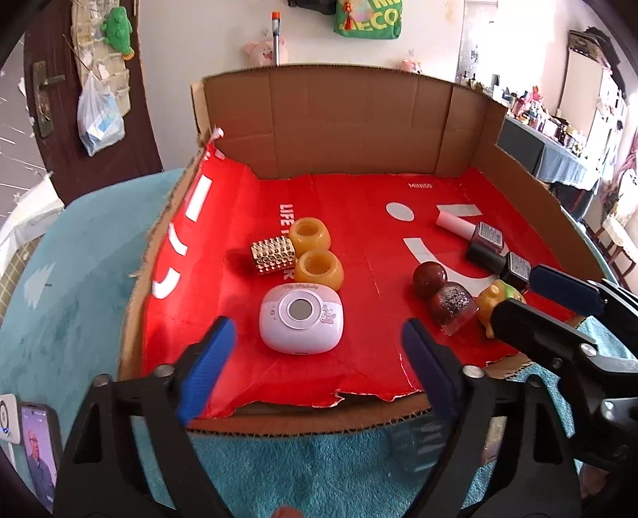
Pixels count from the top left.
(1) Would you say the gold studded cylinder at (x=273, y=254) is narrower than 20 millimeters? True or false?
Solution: False
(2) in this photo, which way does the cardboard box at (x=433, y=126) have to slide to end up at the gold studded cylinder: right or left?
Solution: left
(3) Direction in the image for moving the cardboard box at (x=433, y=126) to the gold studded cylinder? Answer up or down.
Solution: down
